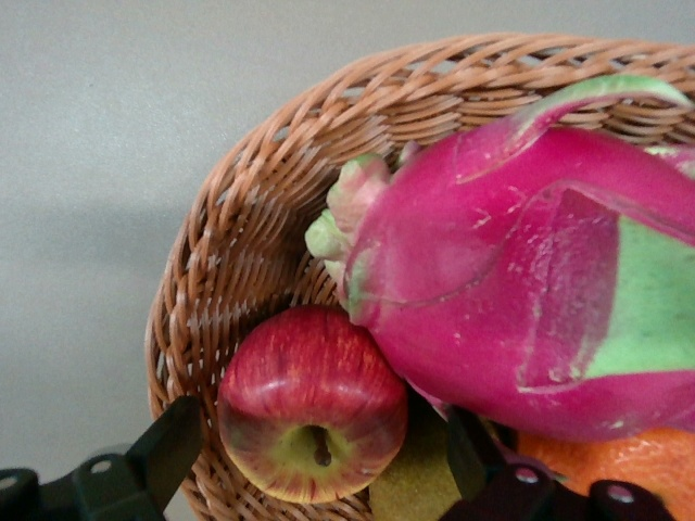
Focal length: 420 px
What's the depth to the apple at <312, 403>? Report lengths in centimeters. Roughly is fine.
14 cm.
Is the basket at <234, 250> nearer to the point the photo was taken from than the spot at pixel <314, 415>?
No.
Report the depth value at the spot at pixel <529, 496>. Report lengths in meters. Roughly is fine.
0.10 m.
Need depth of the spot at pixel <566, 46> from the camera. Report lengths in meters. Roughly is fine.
0.14 m.
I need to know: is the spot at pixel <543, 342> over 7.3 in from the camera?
No.
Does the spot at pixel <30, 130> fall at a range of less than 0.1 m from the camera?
No.
